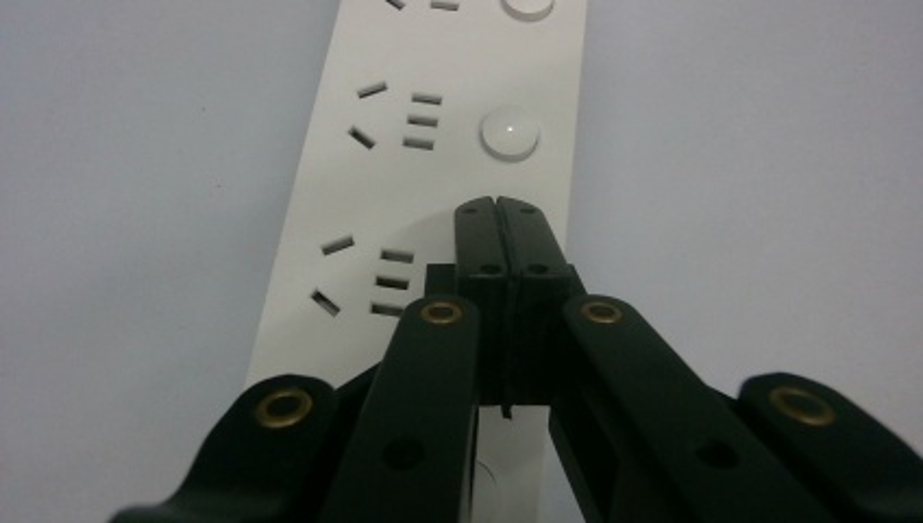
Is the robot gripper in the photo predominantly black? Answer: Yes, it is.
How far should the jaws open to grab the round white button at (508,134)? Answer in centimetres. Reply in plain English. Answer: Maybe 1.5 cm.
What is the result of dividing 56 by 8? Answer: Dividing 56 by 8 gives 7.
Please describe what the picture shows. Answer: A black gripper with brass-coloured rings at its joints is positioned over a white power strip with sockets and round buttons, lying on a pale surface.
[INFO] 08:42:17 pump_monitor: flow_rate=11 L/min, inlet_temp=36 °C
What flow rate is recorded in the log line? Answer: 11 L/min
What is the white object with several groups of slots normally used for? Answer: Supplying power to electrical devices.
